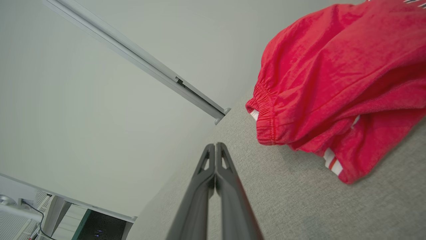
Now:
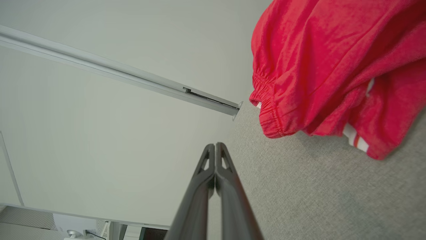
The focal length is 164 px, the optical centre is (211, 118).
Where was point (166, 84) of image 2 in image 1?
[161, 69]
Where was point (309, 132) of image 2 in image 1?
[294, 147]
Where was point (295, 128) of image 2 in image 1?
[286, 139]
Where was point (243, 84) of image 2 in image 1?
[234, 92]
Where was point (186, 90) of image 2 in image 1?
[178, 80]
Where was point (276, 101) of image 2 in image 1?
[276, 111]
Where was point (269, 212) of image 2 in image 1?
hidden
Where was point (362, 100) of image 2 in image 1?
[348, 130]
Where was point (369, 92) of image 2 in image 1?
[354, 125]
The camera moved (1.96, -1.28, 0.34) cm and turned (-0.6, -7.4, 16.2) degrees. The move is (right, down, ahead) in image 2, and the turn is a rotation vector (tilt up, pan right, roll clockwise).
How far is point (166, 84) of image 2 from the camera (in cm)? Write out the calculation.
In image 1: (161, 69)
Lens distortion: small
Without the rotation = (161, 69) rotated by (0.6, 7.4, -16.2) degrees = (172, 81)
Shift in x = 172 - 166 = 6 px, too small to triangulate
Estimated depth ~ 69.4 cm
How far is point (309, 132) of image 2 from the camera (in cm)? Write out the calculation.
In image 1: (294, 147)
Lens distortion: small
Without the rotation = (294, 147) rotated by (0.6, 7.4, -16.2) degrees = (327, 118)
Shift in x = 327 - 309 = 18 px
Pixels from centre = 327 - 211 = 116 px
Depth = (focal length * move right - pixels from centre * move ahead) / shift = (164 * 1.96 - 116 * 0.34) / 18 = (321.44 - 39.44) / 18 = 282 / 18 = 15.7 cm
